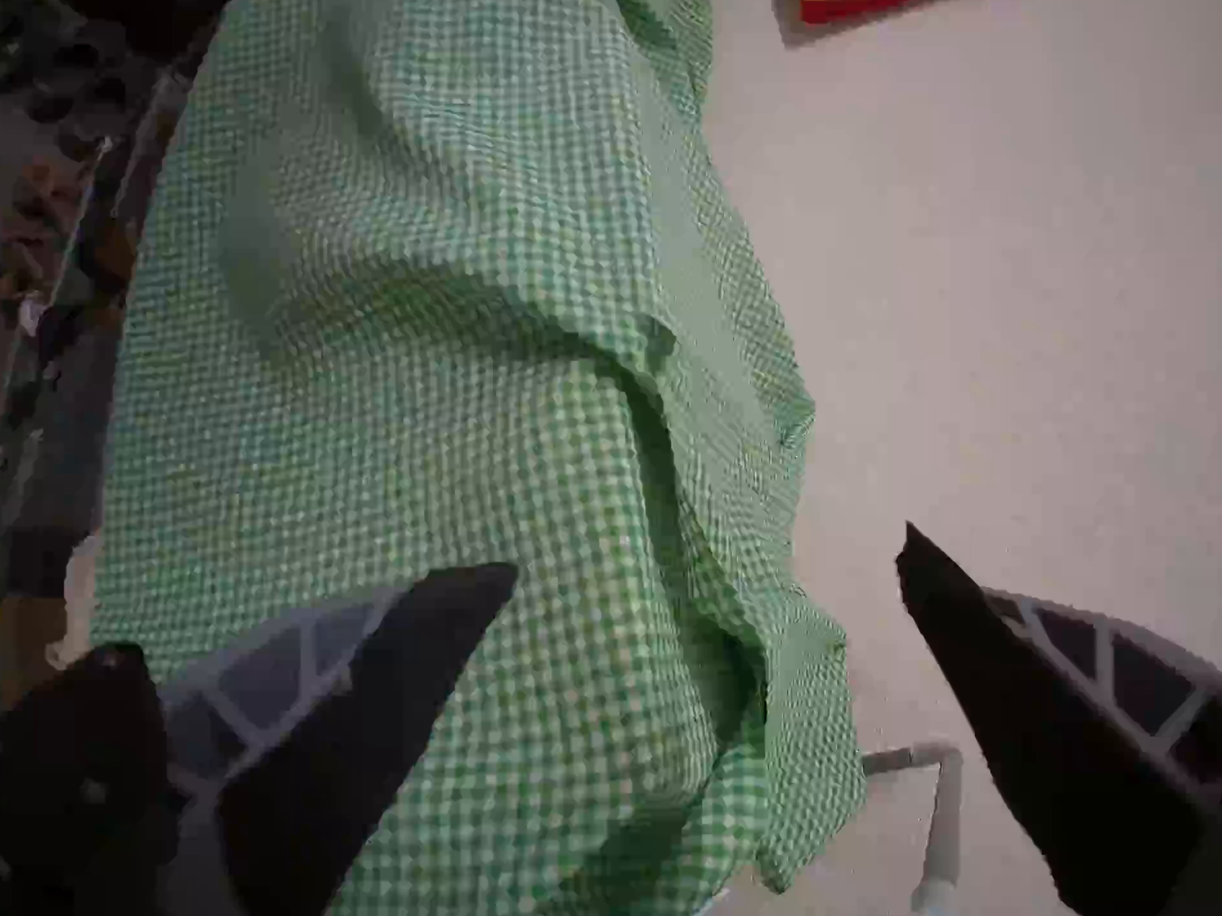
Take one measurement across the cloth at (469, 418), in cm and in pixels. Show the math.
Actual size ~ 40.5 cm
Endpoints: (110, 467), (798, 375)
Size in the image = sqrt((798 - 110)**2 + (467 - 375)**2) = 694 px
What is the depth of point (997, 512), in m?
0.458
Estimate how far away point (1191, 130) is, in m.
0.491
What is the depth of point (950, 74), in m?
0.595
